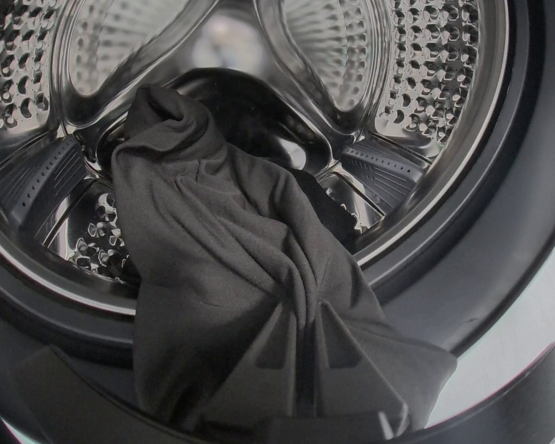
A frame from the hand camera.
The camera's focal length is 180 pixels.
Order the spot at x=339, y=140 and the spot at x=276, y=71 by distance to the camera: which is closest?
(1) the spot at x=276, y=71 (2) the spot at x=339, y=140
(1) the spot at x=276, y=71
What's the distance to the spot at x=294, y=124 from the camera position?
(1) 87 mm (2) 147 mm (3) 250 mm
(3) 250 mm
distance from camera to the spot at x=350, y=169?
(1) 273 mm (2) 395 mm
(1) 273 mm
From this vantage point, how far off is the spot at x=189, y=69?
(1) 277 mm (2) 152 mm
(2) 152 mm
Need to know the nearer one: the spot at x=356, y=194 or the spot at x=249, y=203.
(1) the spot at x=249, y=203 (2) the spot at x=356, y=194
(1) the spot at x=249, y=203
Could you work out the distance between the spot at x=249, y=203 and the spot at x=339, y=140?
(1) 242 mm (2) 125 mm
(1) 242 mm
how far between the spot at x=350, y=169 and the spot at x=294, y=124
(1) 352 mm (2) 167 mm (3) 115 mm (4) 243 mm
(3) 115 mm
